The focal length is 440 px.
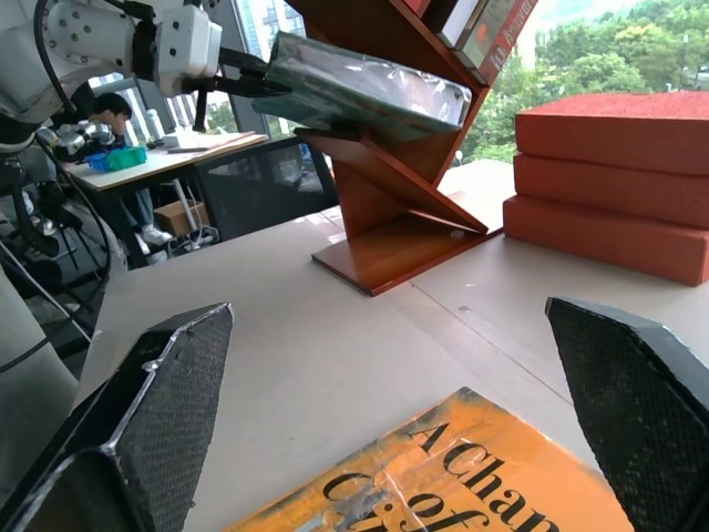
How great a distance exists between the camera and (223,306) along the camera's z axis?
0.319 feet

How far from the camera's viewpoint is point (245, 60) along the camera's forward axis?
15.64 inches

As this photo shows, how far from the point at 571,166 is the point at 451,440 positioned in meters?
0.341

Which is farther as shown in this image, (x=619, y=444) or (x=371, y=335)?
(x=371, y=335)

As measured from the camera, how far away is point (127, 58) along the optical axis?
0.389 meters

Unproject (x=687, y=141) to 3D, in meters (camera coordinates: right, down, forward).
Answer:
(0.283, -0.106, 0.369)

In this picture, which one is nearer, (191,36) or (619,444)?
(619,444)

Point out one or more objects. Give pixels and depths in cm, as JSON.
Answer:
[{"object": "book", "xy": [355, 100], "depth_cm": 39.4}]

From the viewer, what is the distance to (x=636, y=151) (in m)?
0.408

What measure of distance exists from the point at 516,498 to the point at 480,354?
152mm

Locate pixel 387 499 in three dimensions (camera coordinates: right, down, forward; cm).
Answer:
(1.9, 13.3, 24.9)

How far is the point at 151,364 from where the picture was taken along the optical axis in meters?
0.068

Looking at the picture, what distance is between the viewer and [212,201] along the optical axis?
3.691ft

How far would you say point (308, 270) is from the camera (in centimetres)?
60.1

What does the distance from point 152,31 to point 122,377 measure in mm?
414

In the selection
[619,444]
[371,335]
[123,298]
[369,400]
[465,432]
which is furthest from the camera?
[123,298]

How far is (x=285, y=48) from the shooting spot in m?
0.352

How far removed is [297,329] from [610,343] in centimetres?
41.3
